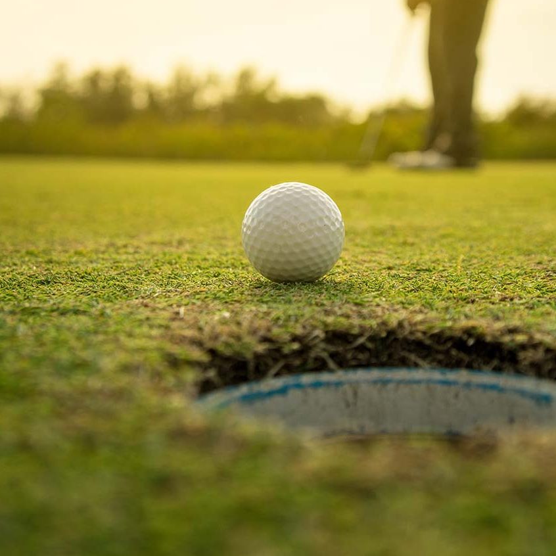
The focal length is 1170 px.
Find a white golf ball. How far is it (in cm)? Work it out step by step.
Position in the image: (293, 232)
Endpoints: (241, 232), (344, 232)
Span in pixels = 344 - 241 = 103 px
Real span ≈ 3.6 cm
Depth = focal length · real span / span in pixels = 1170 · 3.6 / 103 = 40.9 cm
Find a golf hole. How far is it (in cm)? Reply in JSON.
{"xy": [411, 403], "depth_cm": 36.2}
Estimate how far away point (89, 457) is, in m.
0.333
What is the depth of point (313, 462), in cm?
33.1
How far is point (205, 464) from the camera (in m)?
0.331
